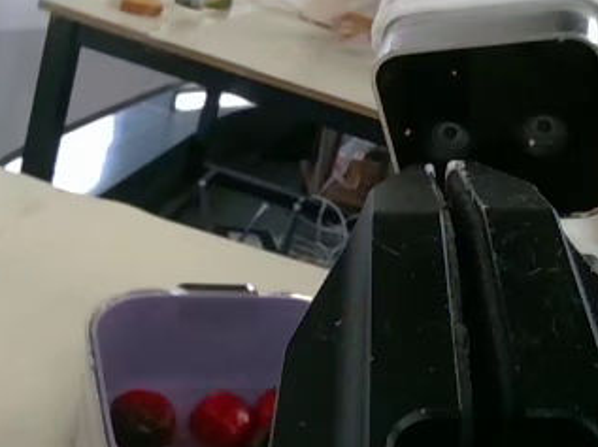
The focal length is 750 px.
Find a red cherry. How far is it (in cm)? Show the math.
Location: (223, 423)
Opposite edges: (202, 401), (243, 442)
Apparent size = √((243 − 202)² + (442 − 401)²) = 58 px
Real size ≈ 2.9 cm
Depth = focal length × real size / apparent size = 750 × 2.9 / 58 = 37.5 cm
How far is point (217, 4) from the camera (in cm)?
163.6
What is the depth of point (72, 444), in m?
0.358
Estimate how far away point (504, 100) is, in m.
0.142
